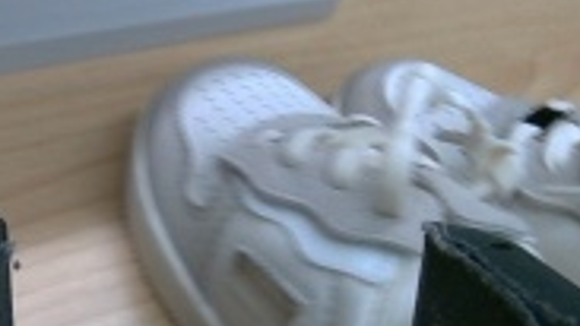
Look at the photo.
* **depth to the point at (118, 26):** 9.9 in
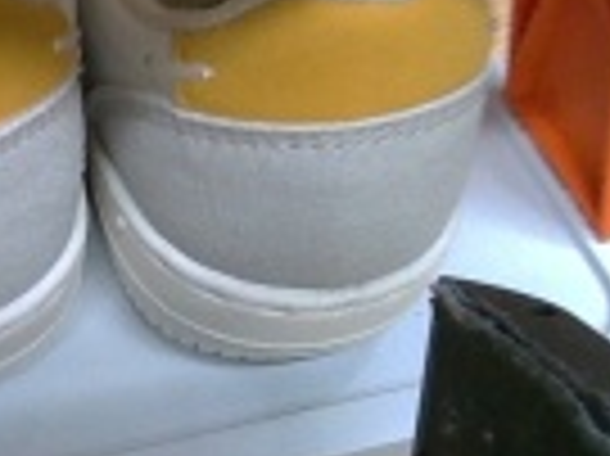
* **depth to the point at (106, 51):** 5.6 in
